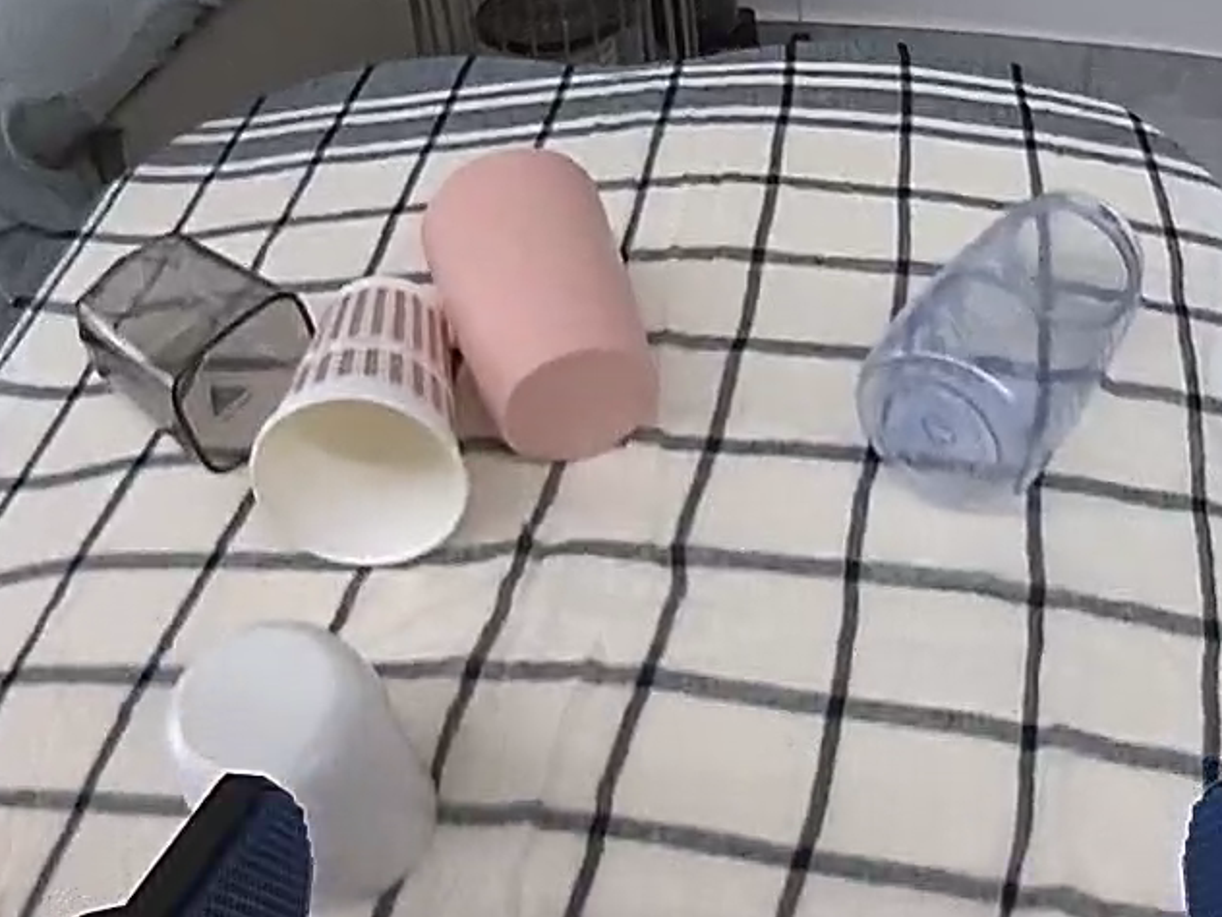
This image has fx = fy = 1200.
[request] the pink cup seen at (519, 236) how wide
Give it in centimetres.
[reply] I'd say 6.5 cm.
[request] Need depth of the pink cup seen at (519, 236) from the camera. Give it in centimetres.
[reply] Approximately 41.2 cm.
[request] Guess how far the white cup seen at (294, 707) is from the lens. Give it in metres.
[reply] Roughly 0.283 m from the viewpoint.
